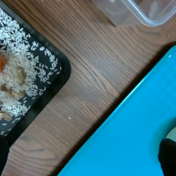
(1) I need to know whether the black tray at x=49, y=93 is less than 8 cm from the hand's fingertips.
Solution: No.
